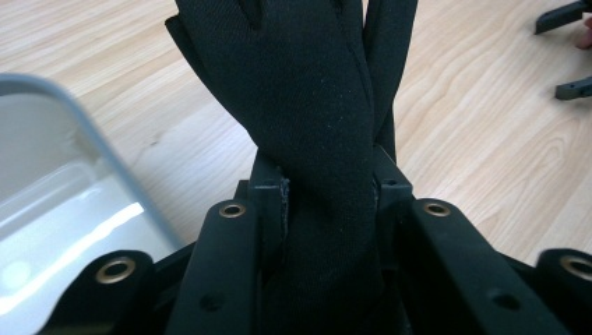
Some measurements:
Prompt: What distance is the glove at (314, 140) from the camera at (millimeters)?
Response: 83 mm

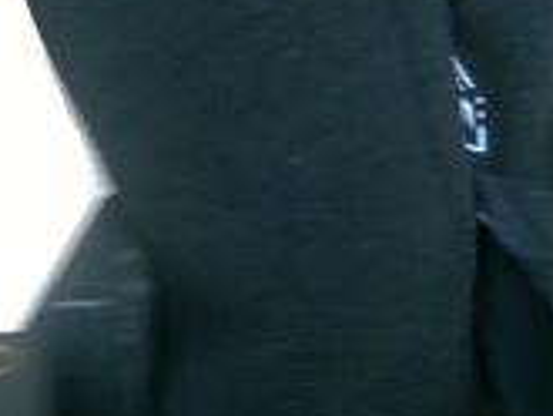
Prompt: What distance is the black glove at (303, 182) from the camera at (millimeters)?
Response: 109 mm

